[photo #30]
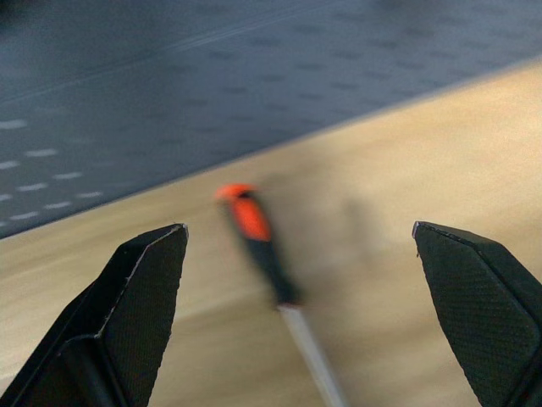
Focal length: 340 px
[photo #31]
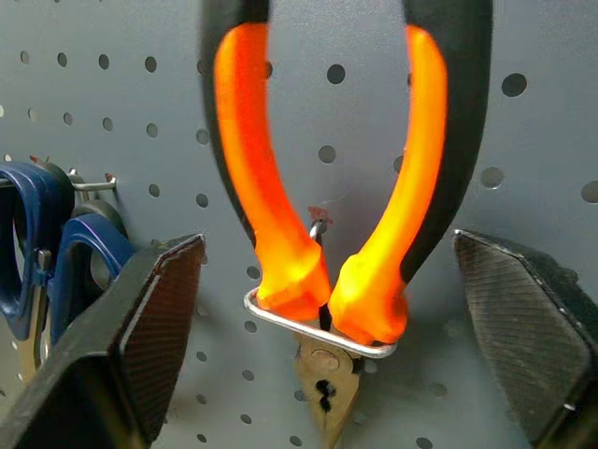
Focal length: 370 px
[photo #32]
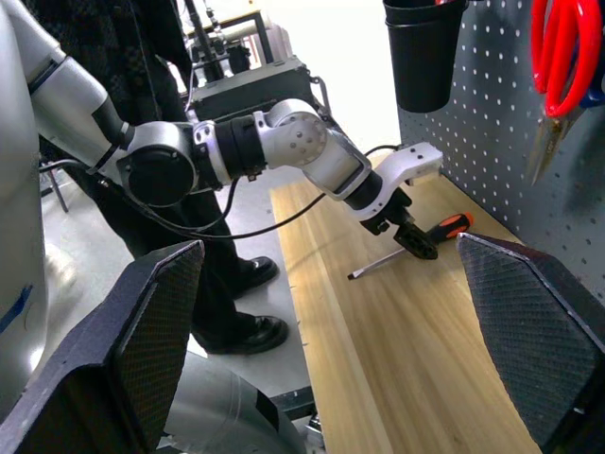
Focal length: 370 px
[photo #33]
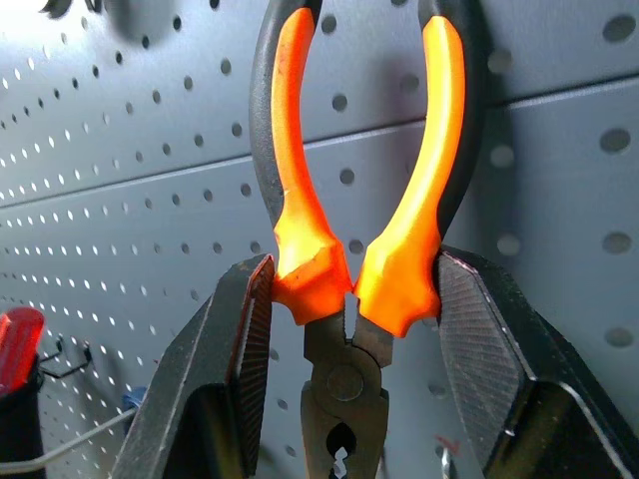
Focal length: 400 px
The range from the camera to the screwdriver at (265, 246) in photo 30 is 215 mm.
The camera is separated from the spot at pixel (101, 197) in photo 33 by 230 mm.
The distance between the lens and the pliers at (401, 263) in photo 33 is 86 mm.
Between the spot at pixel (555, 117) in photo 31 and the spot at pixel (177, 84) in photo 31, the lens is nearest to the spot at pixel (555, 117) in photo 31.
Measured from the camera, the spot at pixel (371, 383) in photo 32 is 362 mm away.
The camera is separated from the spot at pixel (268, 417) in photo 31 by 179 mm.
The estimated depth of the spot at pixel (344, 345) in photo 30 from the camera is 183 mm.
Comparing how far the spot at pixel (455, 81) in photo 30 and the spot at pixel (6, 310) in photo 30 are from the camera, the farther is the spot at pixel (455, 81) in photo 30.
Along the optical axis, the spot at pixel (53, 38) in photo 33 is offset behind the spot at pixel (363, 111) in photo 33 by 88 mm.
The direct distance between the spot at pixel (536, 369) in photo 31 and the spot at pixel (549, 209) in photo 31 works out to 60 mm.
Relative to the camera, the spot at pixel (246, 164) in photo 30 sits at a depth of 255 mm.
